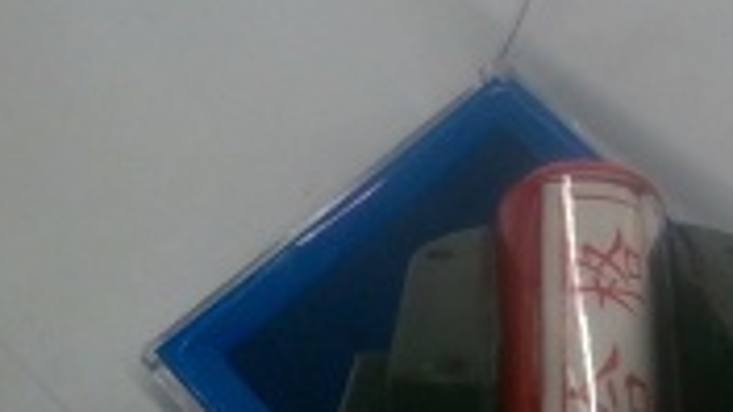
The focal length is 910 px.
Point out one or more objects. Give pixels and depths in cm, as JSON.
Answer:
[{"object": "blue-lined case", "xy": [306, 326], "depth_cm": 15.7}, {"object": "small red stamp", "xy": [580, 368], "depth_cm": 8.8}]

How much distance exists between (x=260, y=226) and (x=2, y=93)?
6.3 centimetres

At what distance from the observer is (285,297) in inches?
6.23

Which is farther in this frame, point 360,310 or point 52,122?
point 52,122

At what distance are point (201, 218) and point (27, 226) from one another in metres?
0.03

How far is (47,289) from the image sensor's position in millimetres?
182

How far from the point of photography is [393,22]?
0.20 meters

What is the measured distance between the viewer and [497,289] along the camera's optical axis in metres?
0.10

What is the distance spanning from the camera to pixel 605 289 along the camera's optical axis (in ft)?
0.30

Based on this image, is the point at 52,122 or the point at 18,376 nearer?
the point at 18,376

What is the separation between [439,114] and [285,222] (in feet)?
0.12

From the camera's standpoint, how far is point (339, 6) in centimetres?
20.4

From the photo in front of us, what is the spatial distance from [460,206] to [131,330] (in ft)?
0.22

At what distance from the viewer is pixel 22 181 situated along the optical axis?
193 mm

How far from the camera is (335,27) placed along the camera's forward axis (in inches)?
7.96

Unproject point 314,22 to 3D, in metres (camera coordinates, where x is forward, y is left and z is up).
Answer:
(0.203, 0.010, 0.040)

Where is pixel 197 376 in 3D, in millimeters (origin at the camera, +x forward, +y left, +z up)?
(155, 27, -29)

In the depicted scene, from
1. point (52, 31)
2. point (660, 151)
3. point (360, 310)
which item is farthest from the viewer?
point (52, 31)
